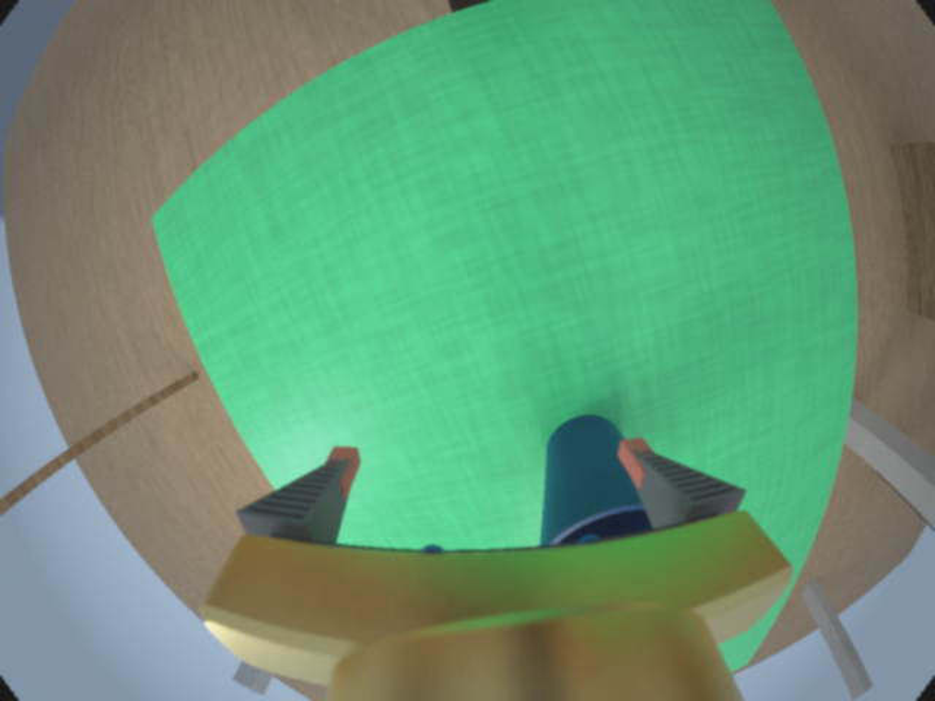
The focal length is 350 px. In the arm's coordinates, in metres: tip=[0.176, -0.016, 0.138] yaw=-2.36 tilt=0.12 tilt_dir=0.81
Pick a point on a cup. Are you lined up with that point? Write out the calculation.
Cup: pixel (588, 484)
Going straight down, the gripper lands at: (500, 351)
Offset right in the image ≈ 0.046 m
Offset up in the image ≈ -0.040 m
Image right, in the arm's axes = (cos(yaw), sin(yaw)) = (cos(-2.36), sin(-2.36)) = (-0.710, -0.704)
Image up, in the arm's axes = (-sin(yaw), cos(yaw)) = (0.704, -0.710)
Move = offset right × image right + offset up × image up = 0.046 × (-0.710, -0.704) + (-0.040) × (0.704, -0.710) = (-0.061, -0.004) m
Goal = tip + move = (0.176, -0.016) + (-0.061, -0.004) = (0.115, -0.020) m
Distance to move = √((-0.061)² + (-0.004)²) = 0.061 m
Lined up (within 0.02 m)? 0.061 ≥ 0.02, so no
